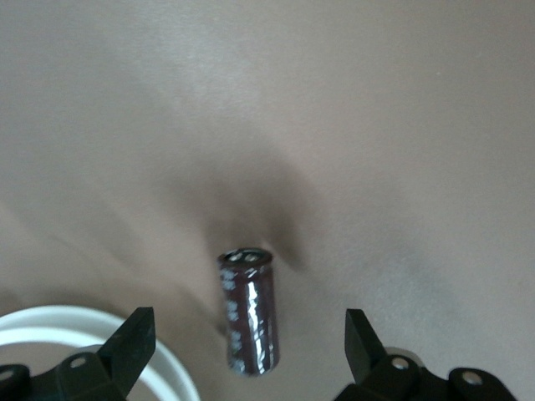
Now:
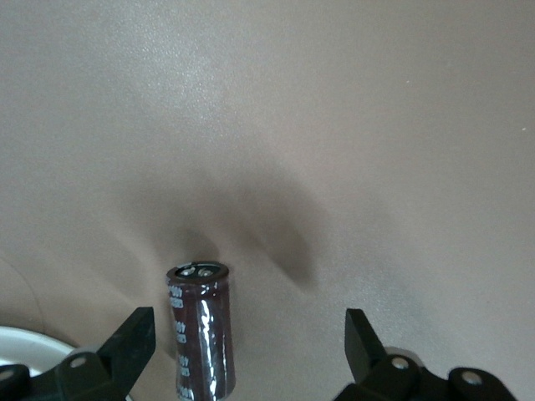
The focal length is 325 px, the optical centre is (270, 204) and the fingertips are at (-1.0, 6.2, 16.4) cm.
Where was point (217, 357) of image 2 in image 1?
[264, 334]
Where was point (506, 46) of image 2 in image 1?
out of view
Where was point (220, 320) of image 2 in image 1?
[265, 301]
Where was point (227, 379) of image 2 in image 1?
[273, 353]
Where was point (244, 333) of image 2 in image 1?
[287, 313]
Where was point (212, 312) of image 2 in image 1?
[259, 294]
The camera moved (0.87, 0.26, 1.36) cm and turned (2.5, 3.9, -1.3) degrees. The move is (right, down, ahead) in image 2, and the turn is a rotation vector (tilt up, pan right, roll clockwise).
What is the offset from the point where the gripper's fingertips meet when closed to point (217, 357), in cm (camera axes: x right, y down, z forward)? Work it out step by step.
Match in image 1: (264, 334)
Lens distortion: small
With the camera's turn undone = (264, 334) rotated by (-2.5, -3.9, 1.3) degrees = (238, 351)
Shift in x = 238 - 217 = 21 px
Pixels from centre = 238 - 270 = -32 px
Depth = (focal length * move right - pixels from centre * move ahead) / shift = (325 * 0.87 - (-32) * 1.36) / 21 = (282.75 - (-43.52)) / 21 = 326.27 / 21 = 15.5 cm
Right of the camera = (x - centre x) * depth / focal length = (217 - 270) * 15.5 / 325 = -2.5 cm
Down from the camera = (y - centre y) * depth / focal length = (357 - 204) * 15.5 / 325 = 7.3 cm
From the fingertips = (right, down, depth) - fingertips = (-2.5, 7.3, 15.5) - (-1.0, 6.2, 16.4) = (-1.5, 1.1, -0.9) cm
Between the fingers? maybe
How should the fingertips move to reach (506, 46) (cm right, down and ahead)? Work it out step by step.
Match in image 1: out of view, so can't triangulate
Depth by eye ≈ 16.5 cm
Right of the camera = (x - centre x) * depth / focal length = (506 - 270) * 16.5 / 325 = 12.0 cm
Down from the camera = (y - centre y) * depth / focal length = (46 - 204) * 16.5 / 325 = -8.0 cm
From the fingertips = (right, down, depth) - fingertips = (12.0, -8.0, 16.5) - (-1.0, 6.2, 16.4) = (13.0, -14.2, 0.1) cm
Between the fingers? no
